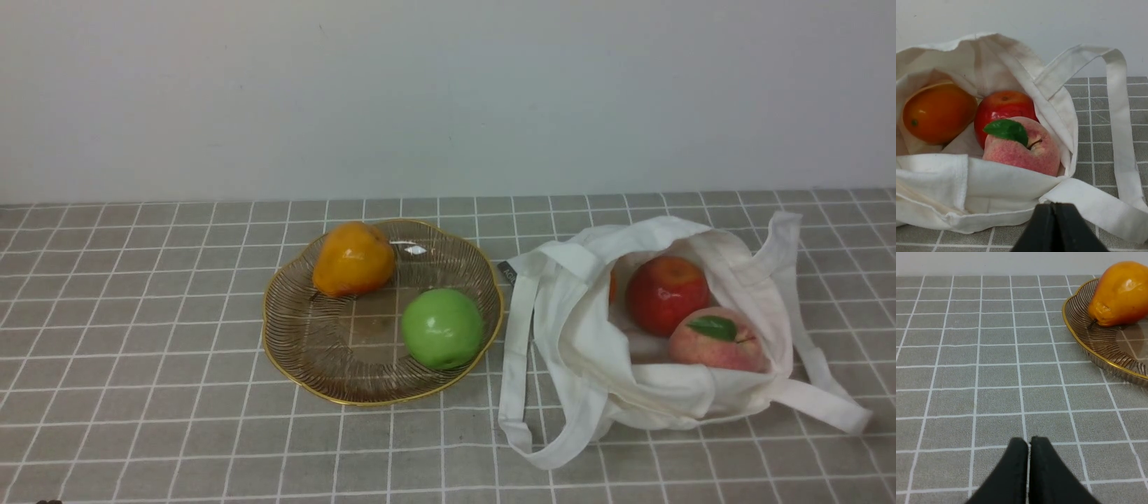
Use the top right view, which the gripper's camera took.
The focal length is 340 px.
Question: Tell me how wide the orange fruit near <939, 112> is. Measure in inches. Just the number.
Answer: 2.6

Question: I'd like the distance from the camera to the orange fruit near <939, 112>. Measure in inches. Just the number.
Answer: 12.9

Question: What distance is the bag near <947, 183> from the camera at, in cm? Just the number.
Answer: 24.7

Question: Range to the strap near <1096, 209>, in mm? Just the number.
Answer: 238

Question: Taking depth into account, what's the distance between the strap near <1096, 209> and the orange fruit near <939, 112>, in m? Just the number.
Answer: 0.181

